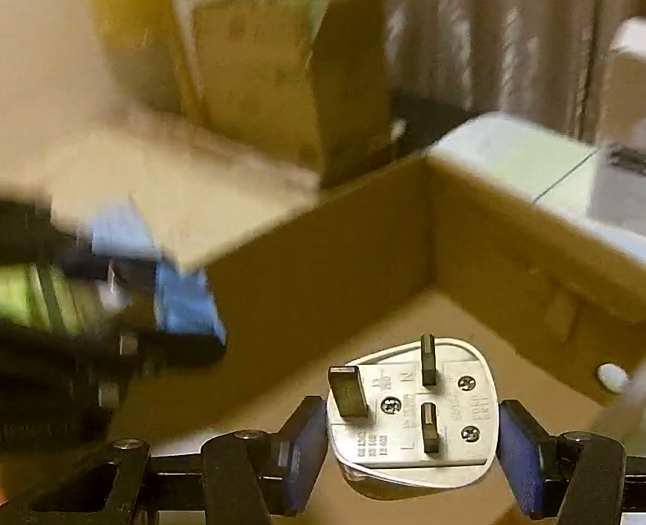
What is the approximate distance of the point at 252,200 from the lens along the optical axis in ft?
3.632

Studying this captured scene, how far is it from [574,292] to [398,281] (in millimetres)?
147

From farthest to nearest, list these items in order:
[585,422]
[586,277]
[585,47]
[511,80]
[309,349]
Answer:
[511,80]
[585,47]
[309,349]
[585,422]
[586,277]

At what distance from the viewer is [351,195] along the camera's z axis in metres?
0.352

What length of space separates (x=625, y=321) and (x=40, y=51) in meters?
1.569

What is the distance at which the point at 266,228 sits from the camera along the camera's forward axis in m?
0.325

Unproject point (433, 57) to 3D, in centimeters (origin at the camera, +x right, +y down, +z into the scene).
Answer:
(34.2, -66.7, 167.4)

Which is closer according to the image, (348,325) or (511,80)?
(348,325)

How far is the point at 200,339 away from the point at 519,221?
0.699 feet

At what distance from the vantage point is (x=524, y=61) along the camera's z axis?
4.777 ft

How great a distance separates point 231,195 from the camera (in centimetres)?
113.7

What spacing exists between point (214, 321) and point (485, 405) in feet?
0.393

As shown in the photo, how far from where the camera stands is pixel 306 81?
3.570 feet

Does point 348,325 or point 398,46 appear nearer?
point 348,325

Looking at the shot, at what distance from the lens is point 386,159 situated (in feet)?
4.608

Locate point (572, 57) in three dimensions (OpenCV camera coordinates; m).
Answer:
(0.667, -0.576, 1.333)

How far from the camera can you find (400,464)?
12.6 centimetres

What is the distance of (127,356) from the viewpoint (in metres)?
0.173

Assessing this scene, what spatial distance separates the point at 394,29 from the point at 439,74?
0.710 feet

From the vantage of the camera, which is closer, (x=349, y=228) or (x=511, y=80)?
(x=349, y=228)

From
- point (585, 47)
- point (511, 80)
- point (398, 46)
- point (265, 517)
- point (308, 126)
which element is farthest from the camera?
point (398, 46)

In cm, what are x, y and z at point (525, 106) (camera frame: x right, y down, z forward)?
(59.7, -47.7, 153.7)

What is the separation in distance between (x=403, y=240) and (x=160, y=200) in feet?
2.871
